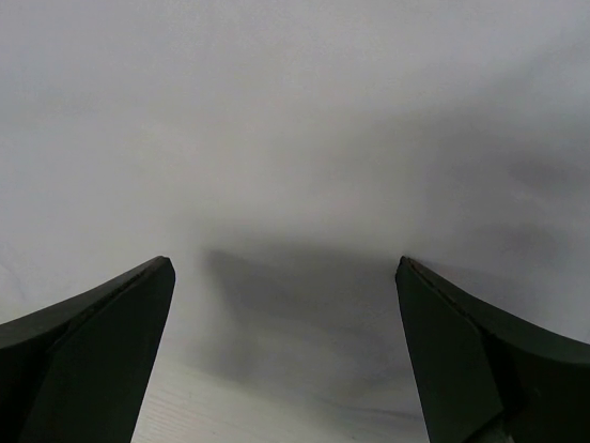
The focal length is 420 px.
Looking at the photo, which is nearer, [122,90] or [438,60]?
[438,60]

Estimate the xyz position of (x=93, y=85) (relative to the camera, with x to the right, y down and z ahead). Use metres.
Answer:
(-0.081, -0.055, 0.169)

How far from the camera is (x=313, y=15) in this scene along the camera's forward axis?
13.4cm

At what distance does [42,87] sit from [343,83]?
13.0 cm

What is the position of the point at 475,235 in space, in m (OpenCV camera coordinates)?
(0.059, 0.005, 0.137)

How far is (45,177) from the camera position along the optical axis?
0.191m

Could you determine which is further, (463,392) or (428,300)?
(428,300)

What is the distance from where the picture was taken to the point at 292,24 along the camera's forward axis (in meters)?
0.137

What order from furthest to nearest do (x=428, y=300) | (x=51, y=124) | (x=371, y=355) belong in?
1. (x=51, y=124)
2. (x=371, y=355)
3. (x=428, y=300)

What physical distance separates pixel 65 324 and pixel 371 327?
10.7 centimetres

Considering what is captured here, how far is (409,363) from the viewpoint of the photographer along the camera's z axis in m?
0.157

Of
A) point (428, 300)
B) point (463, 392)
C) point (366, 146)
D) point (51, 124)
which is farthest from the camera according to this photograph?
point (51, 124)

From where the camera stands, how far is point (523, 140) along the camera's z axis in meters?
0.124

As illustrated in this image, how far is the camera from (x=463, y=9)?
0.120 metres

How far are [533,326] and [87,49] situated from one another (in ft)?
0.585

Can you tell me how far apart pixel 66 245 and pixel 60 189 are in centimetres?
2.7

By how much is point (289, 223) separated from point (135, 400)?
3.02 inches

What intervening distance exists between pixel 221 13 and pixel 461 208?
0.343 feet

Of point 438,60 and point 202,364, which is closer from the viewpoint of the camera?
point 438,60

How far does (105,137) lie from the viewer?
0.174 m

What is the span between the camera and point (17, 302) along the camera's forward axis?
222mm

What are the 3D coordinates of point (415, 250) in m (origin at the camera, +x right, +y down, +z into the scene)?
(0.042, 0.010, 0.145)

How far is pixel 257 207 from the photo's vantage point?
0.160 meters
